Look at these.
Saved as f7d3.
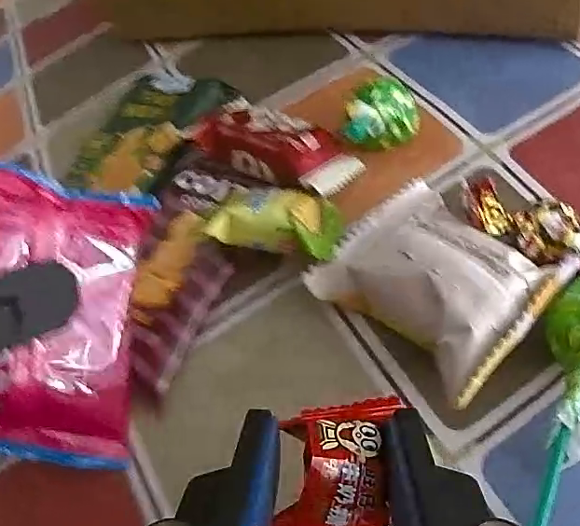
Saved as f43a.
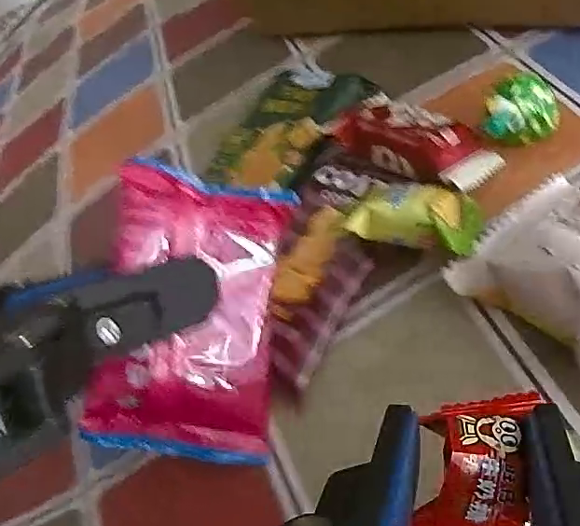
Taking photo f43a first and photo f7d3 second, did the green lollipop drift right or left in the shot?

Left

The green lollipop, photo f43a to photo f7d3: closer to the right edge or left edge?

Left edge

